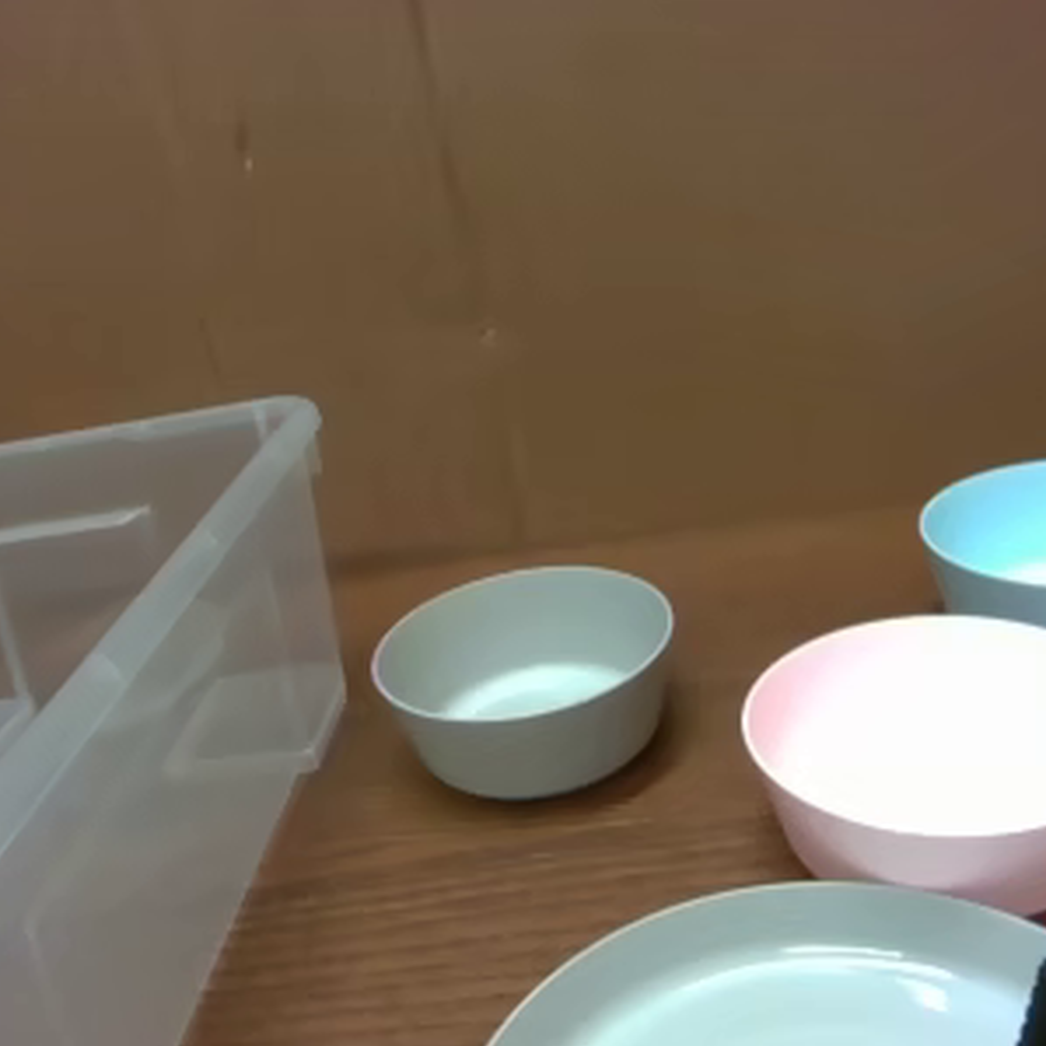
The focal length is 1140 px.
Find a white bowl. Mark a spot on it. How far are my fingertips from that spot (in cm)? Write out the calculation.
Where the fingertips would meet: at (463, 1024), depth ≈ 9.5 cm
White bowl: at (519, 666), depth ≈ 50.7 cm
Forward = object depth − fingertip depth = 50.7 − 9.5 = 41.2 cm
Right of the fingertips ≈ 2.4 cm
Down from the fingertips ≈ -0.9 cm
Distance = √(forward² + right² + down²) = √(41.2² + 2.4² + (-0.9)²) = 41.3 cm
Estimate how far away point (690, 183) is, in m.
0.542
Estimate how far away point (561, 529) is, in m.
0.637
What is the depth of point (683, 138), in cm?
53.3
